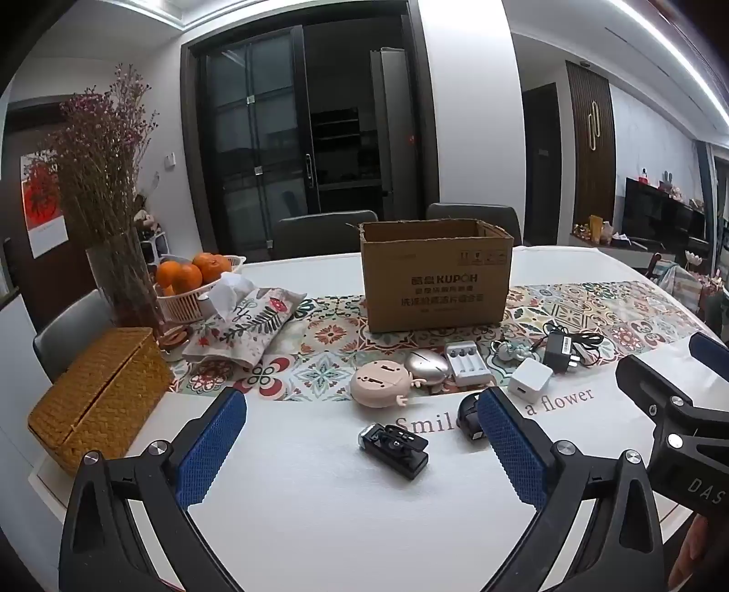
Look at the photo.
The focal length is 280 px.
In the real scene, point (226, 142) and point (446, 462) are separated by 1.96 meters, point to point.
Depth-wise, of point (446, 462) and point (588, 216), the nearer is point (446, 462).
The scene depth at point (310, 201) is 1.61 meters.
A straight line from point (308, 110) to point (310, 201) would be 0.59 meters long.
Seen from the camera, point (226, 142) lies at a depth of 1.42 meters.
Point (562, 349) has a depth from the camera of 0.31 meters.
Out of point (308, 110) and point (516, 377), the one further from the camera is point (308, 110).
The segment joining point (562, 349) and point (516, 377) has a length of 0.10 meters.
